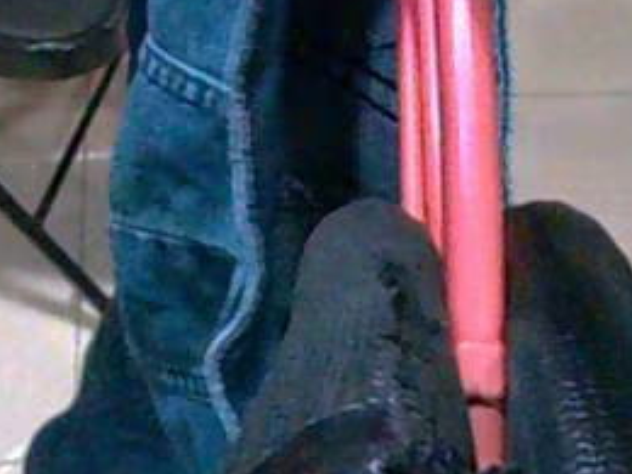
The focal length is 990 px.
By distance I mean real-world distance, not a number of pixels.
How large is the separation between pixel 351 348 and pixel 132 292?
0.164m

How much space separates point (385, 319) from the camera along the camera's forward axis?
7.0cm

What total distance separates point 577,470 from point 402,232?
0.084 ft

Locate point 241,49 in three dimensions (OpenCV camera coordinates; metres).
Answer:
(-0.012, -0.030, 0.157)

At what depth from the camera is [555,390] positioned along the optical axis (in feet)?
0.220

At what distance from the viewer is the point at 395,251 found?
3.07 inches

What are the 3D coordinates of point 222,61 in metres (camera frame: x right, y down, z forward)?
(-0.015, -0.029, 0.162)

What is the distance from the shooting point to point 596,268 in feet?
0.254

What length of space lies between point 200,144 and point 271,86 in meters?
0.022

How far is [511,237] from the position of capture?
8.3 cm

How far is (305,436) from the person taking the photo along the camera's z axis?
64mm

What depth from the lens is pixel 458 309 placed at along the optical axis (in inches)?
2.93

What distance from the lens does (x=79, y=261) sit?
1.123 meters

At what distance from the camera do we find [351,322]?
0.234ft

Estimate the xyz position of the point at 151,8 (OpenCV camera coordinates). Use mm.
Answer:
(-29, -40, 173)
